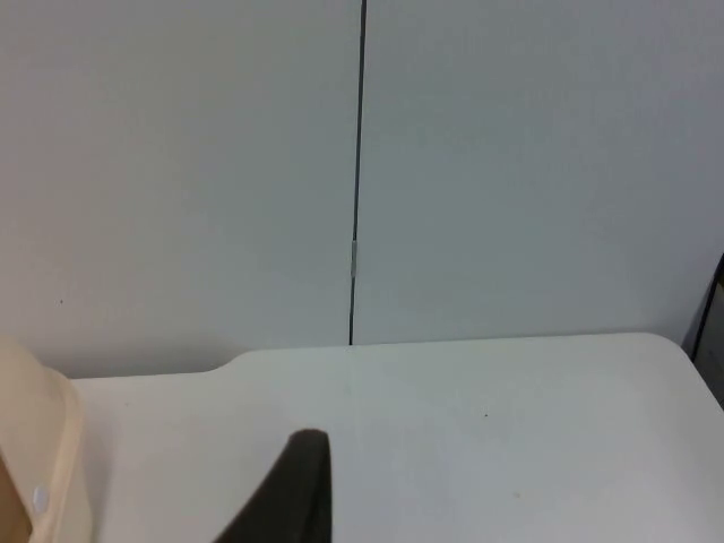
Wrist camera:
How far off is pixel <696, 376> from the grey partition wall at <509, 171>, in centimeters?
32.7 centimetres
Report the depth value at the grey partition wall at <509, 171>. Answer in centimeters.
63.1 centimetres
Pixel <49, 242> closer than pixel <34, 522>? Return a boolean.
False
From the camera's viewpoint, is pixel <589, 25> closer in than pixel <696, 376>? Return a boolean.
True
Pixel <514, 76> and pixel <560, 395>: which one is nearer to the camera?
Pixel <514, 76>
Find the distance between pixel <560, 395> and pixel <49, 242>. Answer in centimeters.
52.4 centimetres
